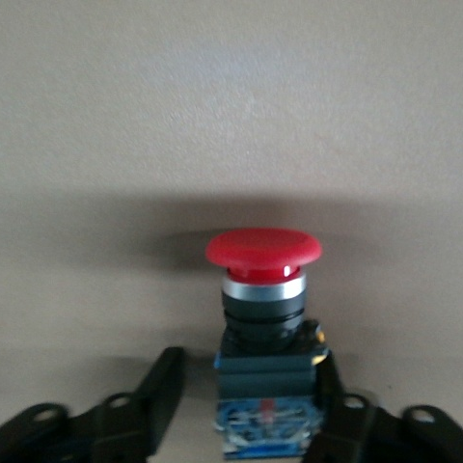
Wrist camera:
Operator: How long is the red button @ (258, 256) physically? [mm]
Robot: 38mm.
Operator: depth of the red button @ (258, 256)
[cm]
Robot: 12.1cm.
